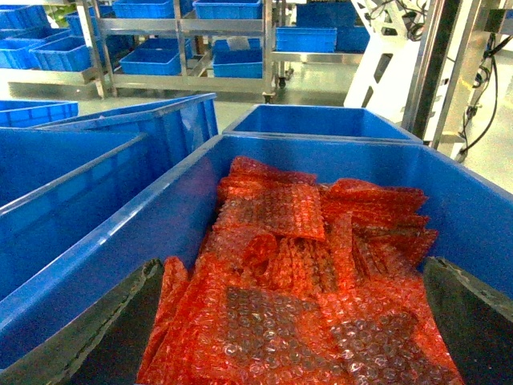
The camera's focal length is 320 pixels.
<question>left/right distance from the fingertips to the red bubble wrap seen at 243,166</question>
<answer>Left by 0.045 m.</answer>
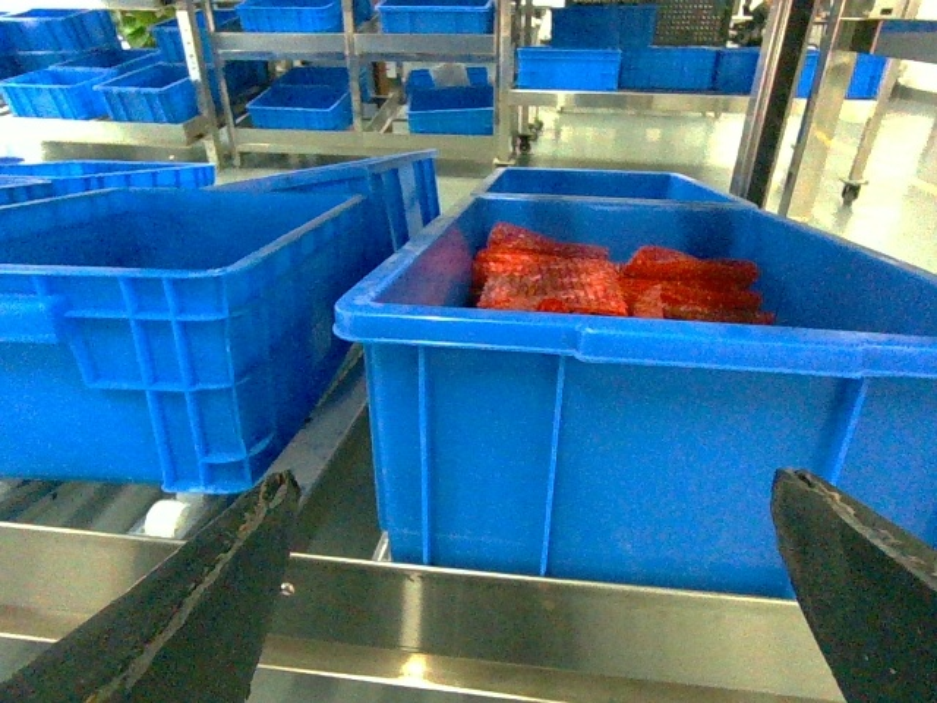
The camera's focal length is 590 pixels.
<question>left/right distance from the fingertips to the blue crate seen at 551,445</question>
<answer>Right by 0.026 m.</answer>
